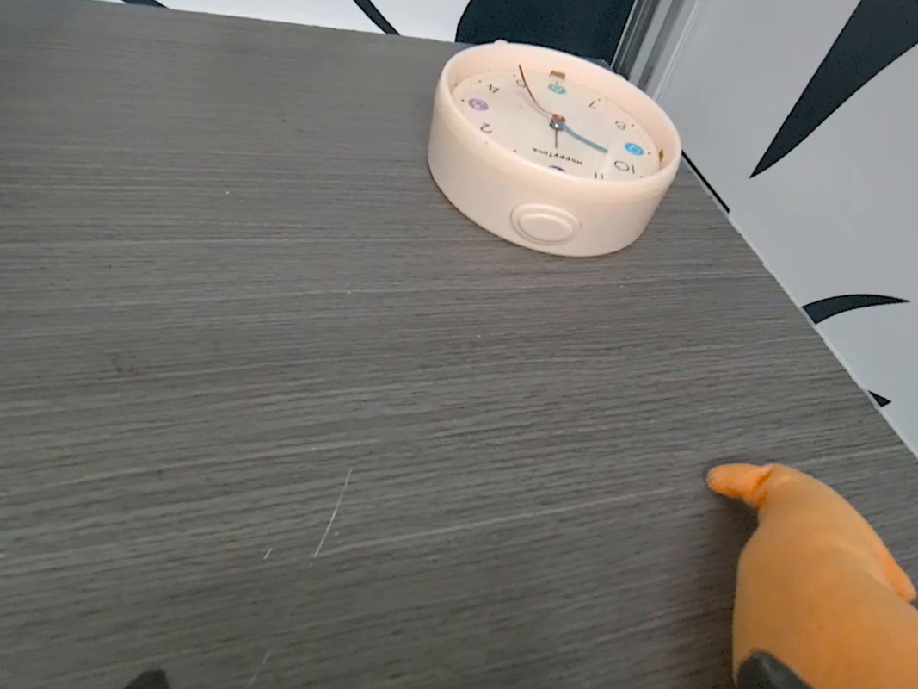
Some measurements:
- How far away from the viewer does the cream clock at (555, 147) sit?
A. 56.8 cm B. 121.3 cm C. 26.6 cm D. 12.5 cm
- C. 26.6 cm
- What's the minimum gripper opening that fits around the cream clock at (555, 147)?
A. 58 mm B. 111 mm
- B. 111 mm
